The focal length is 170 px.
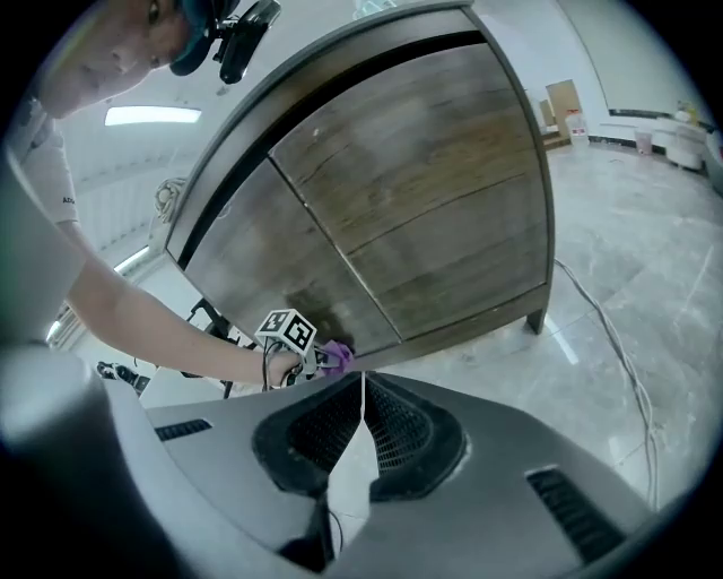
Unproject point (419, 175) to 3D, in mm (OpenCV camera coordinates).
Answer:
(79, -153, 202)

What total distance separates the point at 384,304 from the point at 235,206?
1.072 ft

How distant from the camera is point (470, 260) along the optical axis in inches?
10.50

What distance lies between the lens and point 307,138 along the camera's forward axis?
0.182m

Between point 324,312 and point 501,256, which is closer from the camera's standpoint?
point 501,256

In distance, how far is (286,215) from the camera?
0.245 metres

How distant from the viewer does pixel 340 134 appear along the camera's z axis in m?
0.178

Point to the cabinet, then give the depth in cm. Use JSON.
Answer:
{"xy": [417, 191], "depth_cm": 21.5}

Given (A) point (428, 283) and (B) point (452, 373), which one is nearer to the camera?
(A) point (428, 283)

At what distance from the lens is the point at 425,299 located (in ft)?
1.055

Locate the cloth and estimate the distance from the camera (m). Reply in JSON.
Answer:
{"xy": [336, 359], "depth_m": 0.377}

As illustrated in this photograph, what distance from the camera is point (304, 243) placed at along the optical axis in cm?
27.2

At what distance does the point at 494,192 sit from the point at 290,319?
39.1 centimetres

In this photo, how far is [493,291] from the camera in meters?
0.297

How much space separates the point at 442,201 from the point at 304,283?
27.2cm

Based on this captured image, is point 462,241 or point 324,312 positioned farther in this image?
point 324,312

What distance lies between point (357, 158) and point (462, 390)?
0.593 metres

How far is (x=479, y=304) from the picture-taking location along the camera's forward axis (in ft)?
1.046

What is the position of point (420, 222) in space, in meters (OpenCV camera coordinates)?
(0.088, -0.099, 0.240)
